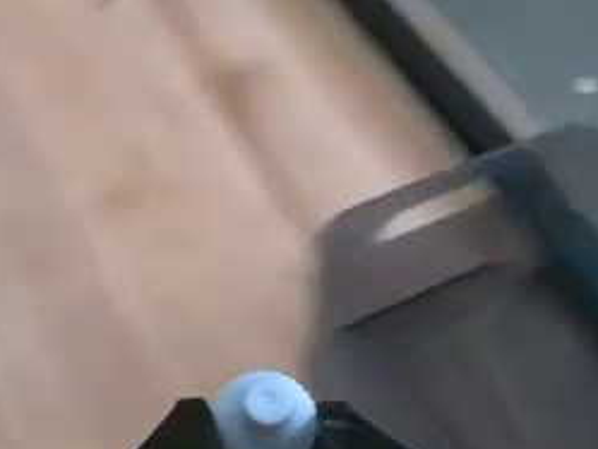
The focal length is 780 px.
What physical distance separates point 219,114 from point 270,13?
0.259 ft

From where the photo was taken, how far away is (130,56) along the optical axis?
405mm

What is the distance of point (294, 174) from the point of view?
1.237 ft

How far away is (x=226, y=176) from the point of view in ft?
1.22

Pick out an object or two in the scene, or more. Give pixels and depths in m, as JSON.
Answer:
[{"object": "tiny bottle", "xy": [258, 440], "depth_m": 0.093}]

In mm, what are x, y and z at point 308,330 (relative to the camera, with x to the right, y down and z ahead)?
(3, 45, 331)

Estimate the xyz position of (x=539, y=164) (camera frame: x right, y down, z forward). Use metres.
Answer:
(0.111, -0.027, 0.388)

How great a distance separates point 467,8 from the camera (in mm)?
1812

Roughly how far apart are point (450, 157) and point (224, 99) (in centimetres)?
11.5

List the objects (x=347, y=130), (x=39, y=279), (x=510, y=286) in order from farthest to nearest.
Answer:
(x=347, y=130) → (x=510, y=286) → (x=39, y=279)

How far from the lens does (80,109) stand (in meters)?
0.38

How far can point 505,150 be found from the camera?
39.4 cm

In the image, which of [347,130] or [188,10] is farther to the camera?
[188,10]

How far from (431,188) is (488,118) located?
0.05 m

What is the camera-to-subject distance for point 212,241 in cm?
34.8

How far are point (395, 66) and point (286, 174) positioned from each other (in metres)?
0.09

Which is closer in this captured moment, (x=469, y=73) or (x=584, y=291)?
(x=584, y=291)

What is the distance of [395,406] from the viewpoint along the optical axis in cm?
31.7
